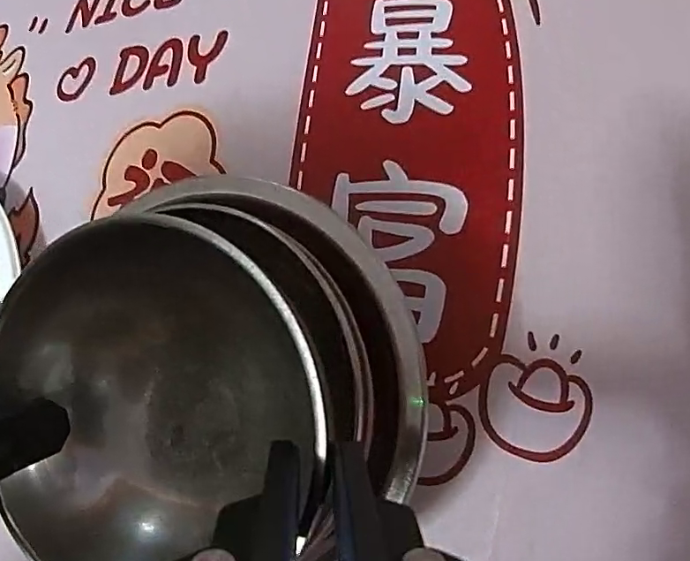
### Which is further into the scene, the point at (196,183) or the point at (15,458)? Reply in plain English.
The point at (196,183) lies farther out.

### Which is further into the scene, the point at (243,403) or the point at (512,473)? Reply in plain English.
The point at (512,473) lies farther out.

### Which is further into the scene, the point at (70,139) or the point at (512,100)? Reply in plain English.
The point at (70,139) lies farther out.

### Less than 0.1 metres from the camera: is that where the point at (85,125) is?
no

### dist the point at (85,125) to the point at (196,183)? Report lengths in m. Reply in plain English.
My estimate is 0.141 metres.

